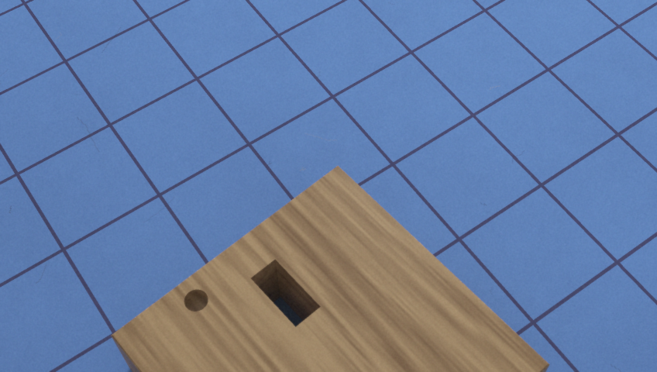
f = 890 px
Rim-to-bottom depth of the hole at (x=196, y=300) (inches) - 0.2 inches
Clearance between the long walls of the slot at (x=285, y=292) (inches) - 0.5 inches
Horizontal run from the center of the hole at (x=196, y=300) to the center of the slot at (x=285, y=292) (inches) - 1.2 inches
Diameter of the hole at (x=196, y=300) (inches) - 0.3 inches
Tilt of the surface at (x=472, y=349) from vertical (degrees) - 90 degrees
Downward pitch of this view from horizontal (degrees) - 58 degrees
